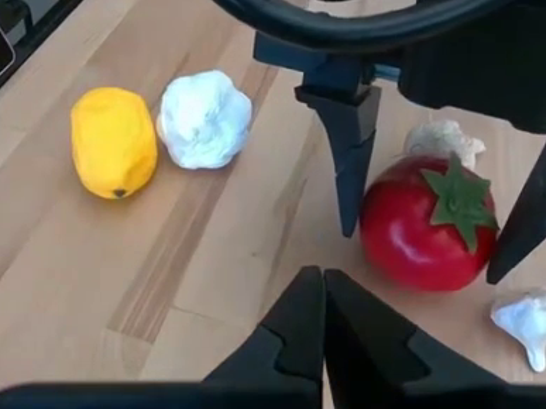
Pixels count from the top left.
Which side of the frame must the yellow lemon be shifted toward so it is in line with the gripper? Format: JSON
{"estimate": "right"}
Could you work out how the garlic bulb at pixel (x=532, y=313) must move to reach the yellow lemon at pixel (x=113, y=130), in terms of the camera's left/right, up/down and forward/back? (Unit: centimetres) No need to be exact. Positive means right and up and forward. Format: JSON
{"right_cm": -21, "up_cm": 9, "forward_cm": 4}
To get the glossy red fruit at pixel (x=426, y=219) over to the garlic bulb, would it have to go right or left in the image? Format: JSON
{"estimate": "right"}
